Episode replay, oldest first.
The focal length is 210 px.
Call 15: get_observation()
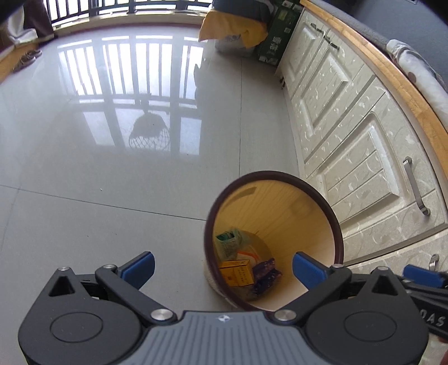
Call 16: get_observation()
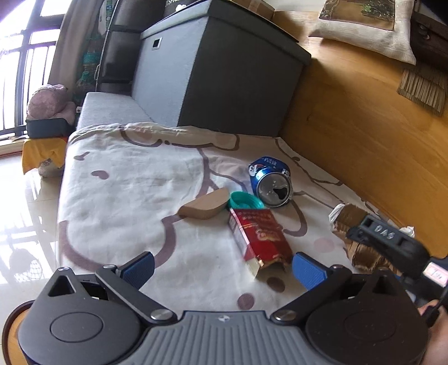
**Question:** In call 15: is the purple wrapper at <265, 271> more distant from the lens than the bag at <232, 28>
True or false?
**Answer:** false

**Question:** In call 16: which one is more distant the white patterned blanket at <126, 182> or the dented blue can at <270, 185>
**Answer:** dented blue can

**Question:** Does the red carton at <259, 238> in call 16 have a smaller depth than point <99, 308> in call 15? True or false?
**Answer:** false

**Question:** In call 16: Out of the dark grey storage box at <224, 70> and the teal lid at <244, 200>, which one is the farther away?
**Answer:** dark grey storage box

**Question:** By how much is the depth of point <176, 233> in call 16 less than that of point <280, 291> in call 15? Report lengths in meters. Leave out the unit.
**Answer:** 0.22

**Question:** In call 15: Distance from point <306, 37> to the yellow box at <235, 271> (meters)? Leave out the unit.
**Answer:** 0.93

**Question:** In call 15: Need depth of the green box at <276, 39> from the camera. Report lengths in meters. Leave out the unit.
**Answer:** 0.88

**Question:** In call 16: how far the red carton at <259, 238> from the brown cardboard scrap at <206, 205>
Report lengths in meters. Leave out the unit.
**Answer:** 0.08

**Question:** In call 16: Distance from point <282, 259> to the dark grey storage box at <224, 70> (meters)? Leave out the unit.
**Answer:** 0.43

